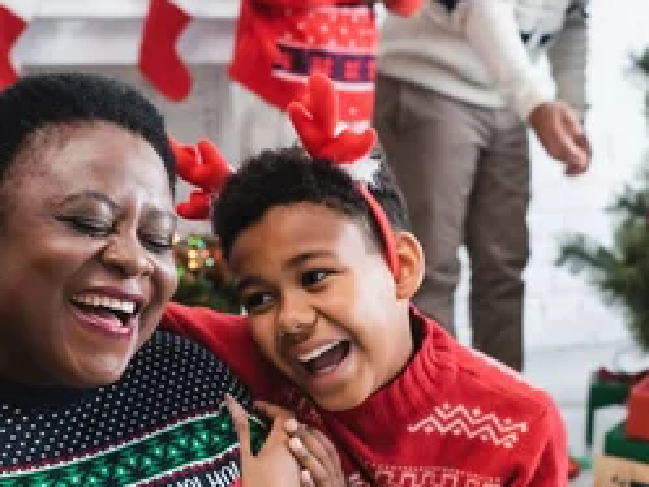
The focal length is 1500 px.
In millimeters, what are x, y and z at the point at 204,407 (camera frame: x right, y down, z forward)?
(-116, 159, 1446)

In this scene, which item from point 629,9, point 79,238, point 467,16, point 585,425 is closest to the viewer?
point 79,238

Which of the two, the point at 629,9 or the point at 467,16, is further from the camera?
the point at 629,9

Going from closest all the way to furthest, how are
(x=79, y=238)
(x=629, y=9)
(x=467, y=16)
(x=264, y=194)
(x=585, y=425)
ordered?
(x=79, y=238) → (x=264, y=194) → (x=467, y=16) → (x=585, y=425) → (x=629, y=9)

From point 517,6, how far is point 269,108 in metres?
0.62

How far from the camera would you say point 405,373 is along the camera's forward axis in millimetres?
1578

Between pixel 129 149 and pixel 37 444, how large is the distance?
28 cm

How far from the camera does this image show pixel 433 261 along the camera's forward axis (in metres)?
3.48

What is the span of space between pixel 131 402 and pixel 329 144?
0.35 m

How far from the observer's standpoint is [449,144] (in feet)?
11.2

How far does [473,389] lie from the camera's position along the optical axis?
5.20 ft

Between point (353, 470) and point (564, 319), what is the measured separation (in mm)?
3423

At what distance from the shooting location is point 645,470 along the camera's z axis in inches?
123

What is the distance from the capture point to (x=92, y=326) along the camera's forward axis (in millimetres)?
1308

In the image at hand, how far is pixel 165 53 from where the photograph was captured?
3974 mm

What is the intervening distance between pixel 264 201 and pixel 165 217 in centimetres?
20

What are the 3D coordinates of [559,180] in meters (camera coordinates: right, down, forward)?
(0.75, -0.20, 4.82)

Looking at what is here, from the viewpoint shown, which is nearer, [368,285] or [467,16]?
[368,285]

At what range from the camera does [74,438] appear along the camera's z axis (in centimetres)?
133

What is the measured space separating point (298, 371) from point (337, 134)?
0.25 meters

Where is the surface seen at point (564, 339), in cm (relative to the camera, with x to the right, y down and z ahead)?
(79, 32, 494)

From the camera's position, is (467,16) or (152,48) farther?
(152,48)

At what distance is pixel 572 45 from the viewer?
3542mm
